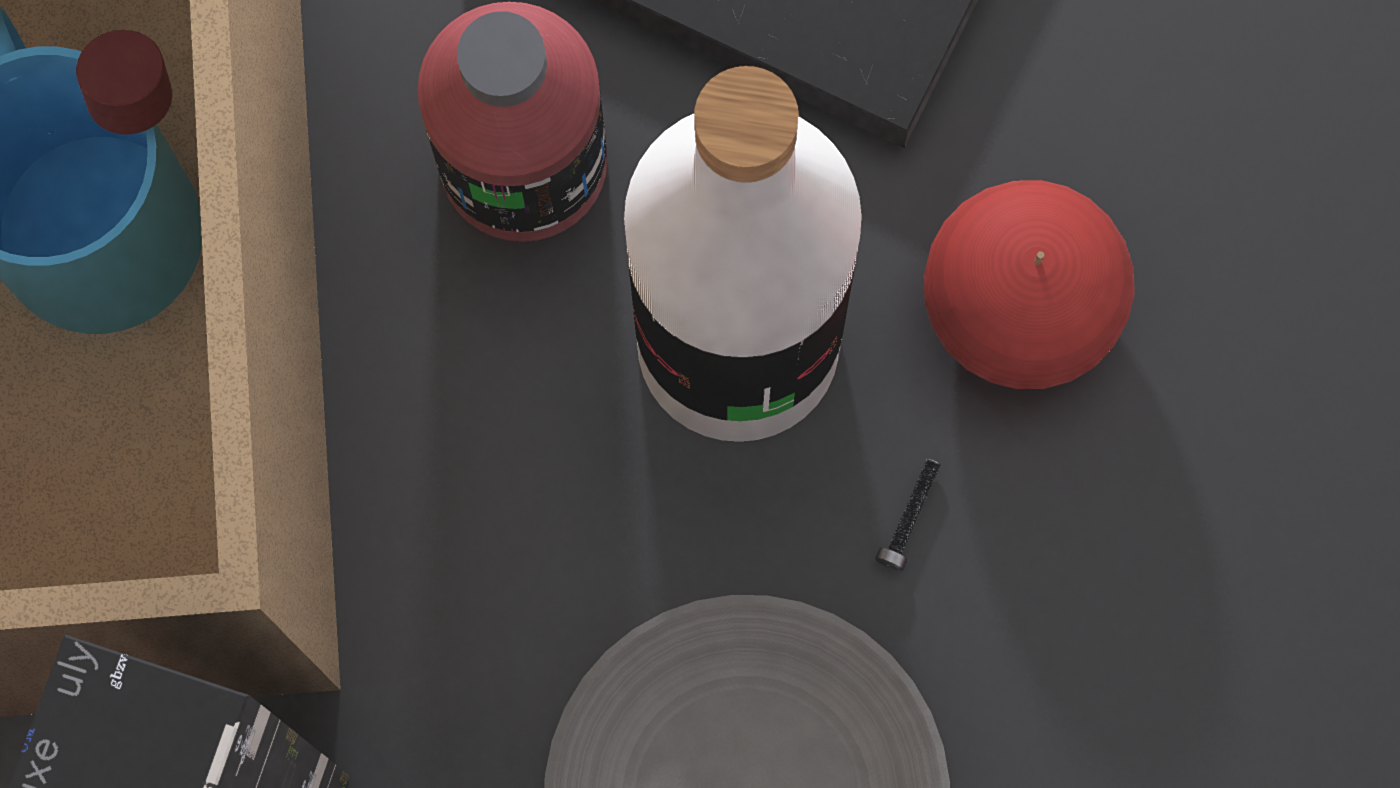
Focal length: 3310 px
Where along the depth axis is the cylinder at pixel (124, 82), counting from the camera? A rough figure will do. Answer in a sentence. In this image, the depth of the cylinder at pixel (124, 82) is roughly 1.1 meters.
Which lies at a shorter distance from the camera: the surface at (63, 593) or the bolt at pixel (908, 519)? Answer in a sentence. In the comparison between the surface at (63, 593) and the bolt at pixel (908, 519), the closer to the camera is the surface at (63, 593).
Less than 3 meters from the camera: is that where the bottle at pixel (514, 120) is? yes
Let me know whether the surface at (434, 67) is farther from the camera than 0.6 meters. yes
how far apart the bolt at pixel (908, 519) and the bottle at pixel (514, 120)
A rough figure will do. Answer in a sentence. As the crow flies, the bolt at pixel (908, 519) to the bottle at pixel (514, 120) is 0.2 meters.
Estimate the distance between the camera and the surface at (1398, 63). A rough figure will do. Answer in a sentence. The surface at (1398, 63) sits 1.3 meters from the camera.
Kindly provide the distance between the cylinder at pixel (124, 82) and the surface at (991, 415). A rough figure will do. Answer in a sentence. distance from the cylinder at pixel (124, 82) to the surface at (991, 415) is roughly 0.3 meters
